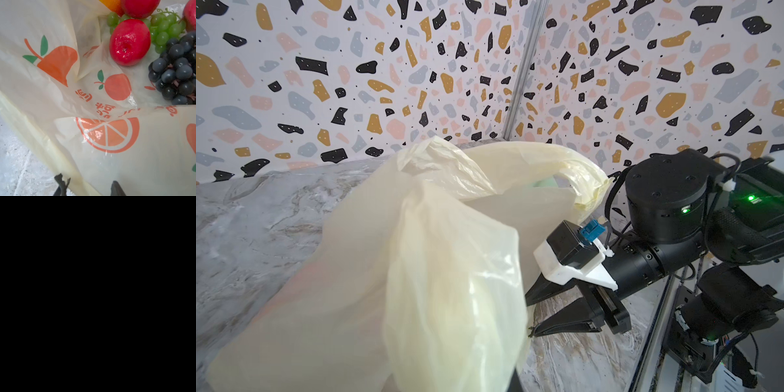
Query: What is the distance that the fingertips are from the red apple @ [129, 41] (cm)? Format: JSON
Result: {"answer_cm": 17.8}
